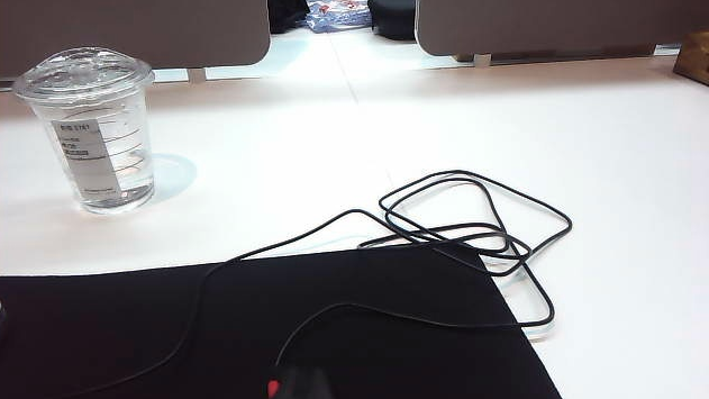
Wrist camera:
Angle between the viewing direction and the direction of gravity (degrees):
59 degrees
